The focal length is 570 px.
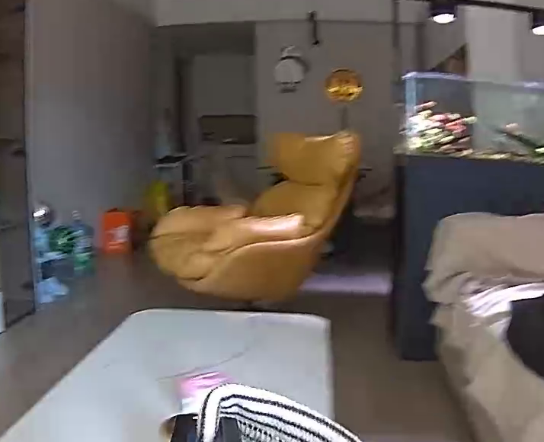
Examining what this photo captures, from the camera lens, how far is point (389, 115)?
18.406ft

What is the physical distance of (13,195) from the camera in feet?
9.263

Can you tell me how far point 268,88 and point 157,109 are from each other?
121.6cm

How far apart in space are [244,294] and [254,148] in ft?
12.945

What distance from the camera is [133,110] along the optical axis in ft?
17.254

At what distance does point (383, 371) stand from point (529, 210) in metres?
0.927

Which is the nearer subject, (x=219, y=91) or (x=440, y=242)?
(x=440, y=242)

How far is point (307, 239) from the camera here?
7.835 feet

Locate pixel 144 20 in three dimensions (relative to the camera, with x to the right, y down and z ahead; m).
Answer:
(-1.231, -2.063, 5.438)

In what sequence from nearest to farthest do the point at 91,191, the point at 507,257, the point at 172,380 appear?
the point at 172,380, the point at 507,257, the point at 91,191

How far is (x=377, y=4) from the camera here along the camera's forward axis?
5507 millimetres

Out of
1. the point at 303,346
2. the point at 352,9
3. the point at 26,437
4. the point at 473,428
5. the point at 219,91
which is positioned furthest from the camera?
the point at 219,91

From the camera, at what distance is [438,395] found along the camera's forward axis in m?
2.023

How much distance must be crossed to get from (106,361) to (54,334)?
1.608 meters

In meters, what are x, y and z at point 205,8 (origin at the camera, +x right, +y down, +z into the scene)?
(-0.649, -2.264, 5.735)

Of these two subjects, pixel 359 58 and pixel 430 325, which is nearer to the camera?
pixel 430 325

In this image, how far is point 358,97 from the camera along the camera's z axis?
592.3 centimetres

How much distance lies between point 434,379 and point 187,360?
126.8cm

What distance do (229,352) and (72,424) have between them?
0.489 metres

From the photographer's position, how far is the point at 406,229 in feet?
7.677

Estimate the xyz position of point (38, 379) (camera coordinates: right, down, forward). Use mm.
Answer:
(-958, 640, 2143)

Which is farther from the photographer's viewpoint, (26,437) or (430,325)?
(430,325)

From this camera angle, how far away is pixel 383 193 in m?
5.078
